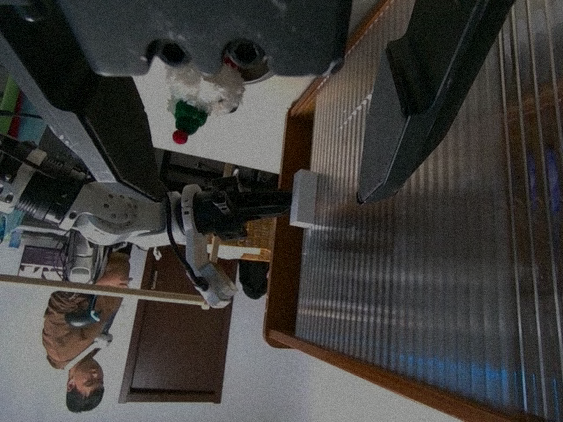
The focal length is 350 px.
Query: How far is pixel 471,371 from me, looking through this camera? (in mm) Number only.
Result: 164
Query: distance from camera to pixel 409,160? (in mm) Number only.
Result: 78
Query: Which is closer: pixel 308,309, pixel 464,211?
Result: pixel 464,211
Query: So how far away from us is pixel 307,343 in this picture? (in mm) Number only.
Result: 320
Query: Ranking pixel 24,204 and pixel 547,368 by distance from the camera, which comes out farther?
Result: pixel 24,204
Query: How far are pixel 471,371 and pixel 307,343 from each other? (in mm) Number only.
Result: 175
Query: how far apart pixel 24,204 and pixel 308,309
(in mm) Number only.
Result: 277
